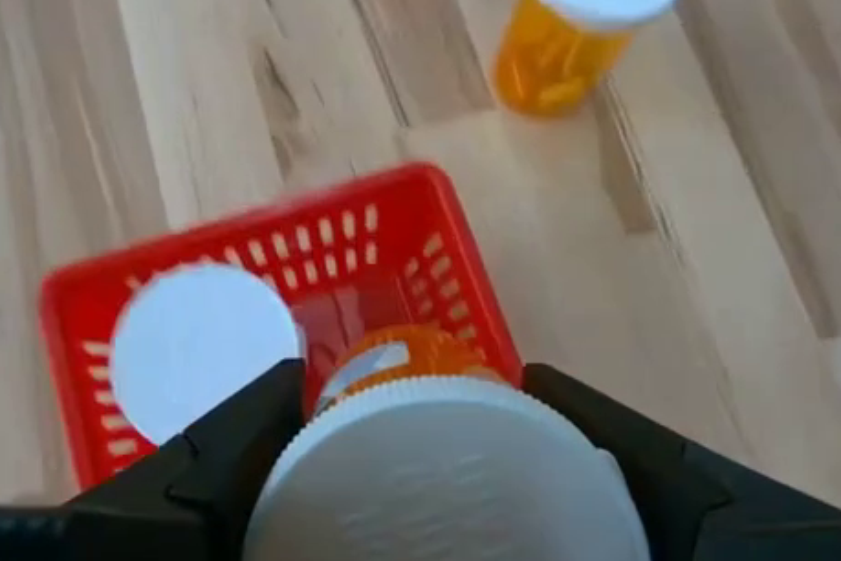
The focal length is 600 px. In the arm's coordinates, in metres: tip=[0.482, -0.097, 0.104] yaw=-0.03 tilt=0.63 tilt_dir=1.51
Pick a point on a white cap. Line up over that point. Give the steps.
White cap: at (444, 506)
Going straight down, the gripper lands at: (423, 395)
Gap right in the picture ≈ -0.004 m
Gap up in the picture ≈ -0.016 m
Picture right, in the arm's axes = (cos(yaw), sin(yaw)) = (cos(-0.03), sin(-0.03)) = (1.000, -0.030)
Picture up, in the arm's axes = (-sin(yaw), cos(yaw)) = (0.030, 1.000)
Move = gap right * picture right + gap up * picture up = -0.004 * (1.000, -0.030) + (-0.016) * (0.030, 1.000) = (-0.004, -0.016) m
Target = tip + move = (0.482, -0.097) + (-0.004, -0.016) = (0.478, -0.113) m
Length of the move = sqrt((-0.004)^2 + (-0.016)^2) = 0.016 m
Already lined up (within 0.02 m)? 0.016 < 0.02, so yes
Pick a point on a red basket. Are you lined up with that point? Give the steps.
Red basket: at (361, 250)
Going straight down, the gripper lands at: (423, 395)
Gap right in the picture ≈ -0.012 m
Gap up in the picture ≈ 0.055 m
Picture right, in the arm's axes = (cos(yaw), sin(yaw)) = (cos(-0.03), sin(-0.03)) = (1.000, -0.030)
Picture up, in the arm's axes = (-sin(yaw), cos(yaw)) = (0.030, 1.000)
Move = gap right * picture right + gap up * picture up = -0.012 * (1.000, -0.030) + 0.055 * (0.030, 1.000) = (-0.010, 0.055) m
Target = tip + move = (0.482, -0.097) + (-0.010, 0.055) = (0.472, -0.042) m
Length of the move = sqrt((-0.010)^2 + 0.055^2) = 0.056 m
Lined up (within 0.02 m)? 0.056 >= 0.02, so no
